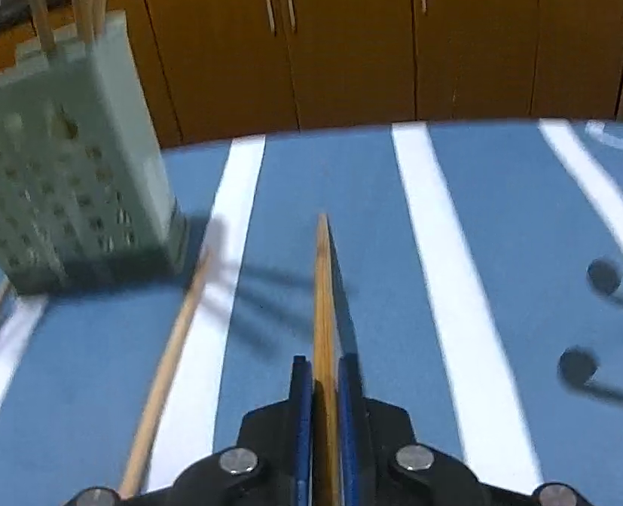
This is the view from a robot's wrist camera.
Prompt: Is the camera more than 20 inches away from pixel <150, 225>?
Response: nope

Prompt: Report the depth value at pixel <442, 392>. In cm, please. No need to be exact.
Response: Approximately 19 centimeters.

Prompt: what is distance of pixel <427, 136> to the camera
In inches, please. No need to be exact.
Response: It's roughly 14 inches from the lens.

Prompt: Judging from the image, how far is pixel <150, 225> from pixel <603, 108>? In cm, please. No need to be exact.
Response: 171 centimeters or so.

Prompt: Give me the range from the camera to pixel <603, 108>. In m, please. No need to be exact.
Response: It's roughly 1.40 meters from the lens.

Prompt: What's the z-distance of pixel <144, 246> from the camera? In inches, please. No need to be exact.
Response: It's roughly 10 inches from the lens.

